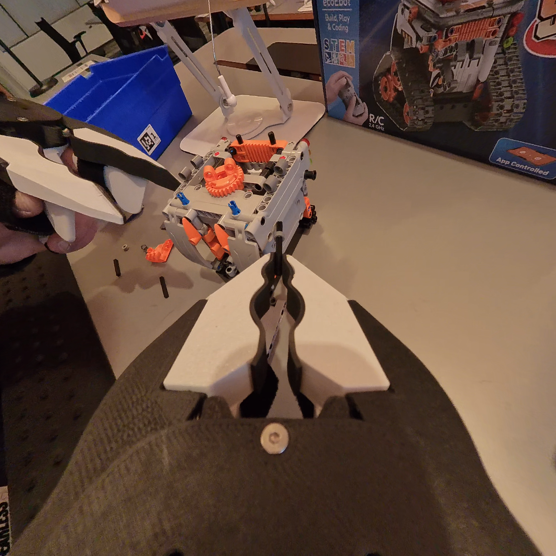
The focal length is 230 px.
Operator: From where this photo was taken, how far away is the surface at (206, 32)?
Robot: ~231.3 cm
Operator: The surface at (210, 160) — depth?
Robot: ~19.3 cm
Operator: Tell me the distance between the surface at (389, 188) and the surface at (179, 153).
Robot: ~35.9 cm
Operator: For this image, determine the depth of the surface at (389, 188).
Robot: ~25.5 cm
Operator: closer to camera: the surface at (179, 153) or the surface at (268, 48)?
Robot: the surface at (179, 153)
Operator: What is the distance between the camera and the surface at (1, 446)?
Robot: ~21.3 cm
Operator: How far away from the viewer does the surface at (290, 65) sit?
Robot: ~46.5 cm
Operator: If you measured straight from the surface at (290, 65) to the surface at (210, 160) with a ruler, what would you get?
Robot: ~43.2 cm
